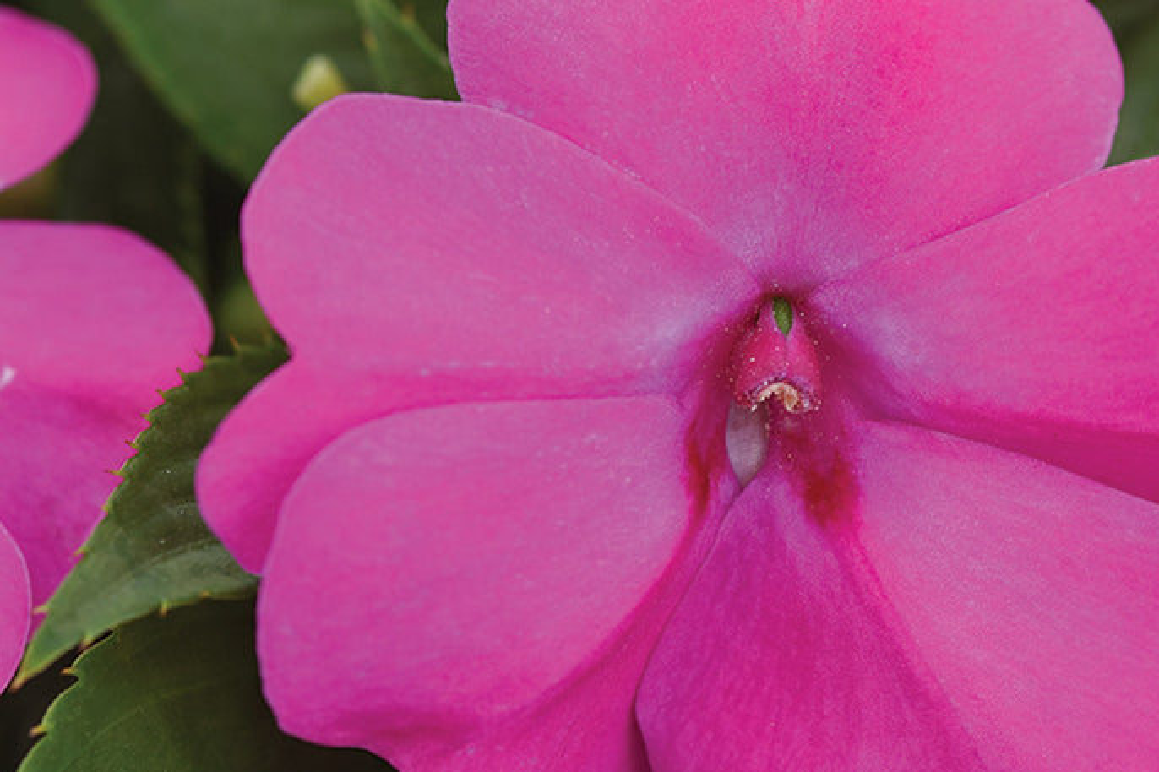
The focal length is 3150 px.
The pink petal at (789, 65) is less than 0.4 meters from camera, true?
Yes.

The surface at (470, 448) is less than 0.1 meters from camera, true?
No.

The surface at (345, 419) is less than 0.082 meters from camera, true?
No.

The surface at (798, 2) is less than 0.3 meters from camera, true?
Yes.

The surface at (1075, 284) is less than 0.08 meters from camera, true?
No.

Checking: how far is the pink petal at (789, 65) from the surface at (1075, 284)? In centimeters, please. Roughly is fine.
2 centimeters.

